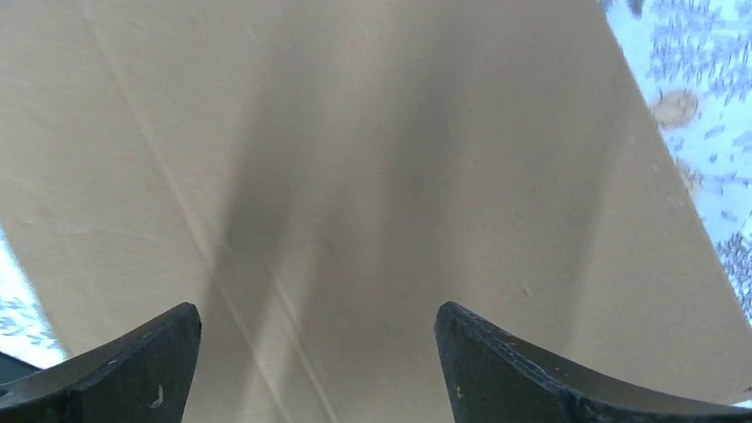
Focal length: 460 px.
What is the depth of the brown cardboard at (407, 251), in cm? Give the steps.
Real span ≈ 28.1 cm
Opposite edges: (16, 251), (713, 251)
Span in the image = 713 − 16 = 697 px
Distance from the camera = focal length × real span ÷ span in the image = 460 × 28.1 ÷ 697 = 18.5 cm
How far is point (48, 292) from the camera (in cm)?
16.4
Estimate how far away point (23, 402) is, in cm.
6.9
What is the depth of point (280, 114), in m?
0.17
